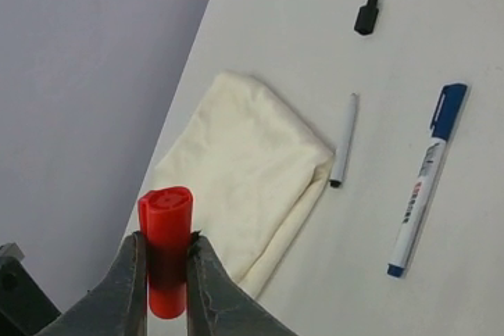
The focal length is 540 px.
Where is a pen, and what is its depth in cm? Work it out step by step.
Position in the image: (451, 96)
Opposite edges: (391, 275), (456, 83)
Size in pixels = √((456 − 391)² + (275 − 83)²) = 203 px
Real size ≈ 13.9 cm
Distance = focal length × real size / size in pixels = 540 × 13.9 / 203 = 37.0 cm
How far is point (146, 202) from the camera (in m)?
0.133
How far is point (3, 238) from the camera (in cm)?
76.6
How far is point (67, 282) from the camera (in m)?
0.817
